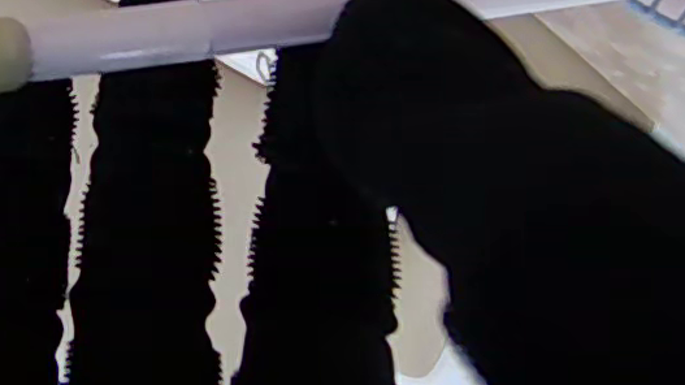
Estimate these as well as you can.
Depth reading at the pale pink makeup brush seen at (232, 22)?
Looking through the camera, the pale pink makeup brush seen at (232, 22) is about 4.0 inches away.
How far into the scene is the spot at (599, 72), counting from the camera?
The depth at the spot at (599, 72) is 22.6 inches.
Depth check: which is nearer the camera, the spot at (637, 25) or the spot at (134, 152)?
Measured from the camera, the closer of the spot at (637, 25) and the spot at (134, 152) is the spot at (134, 152).
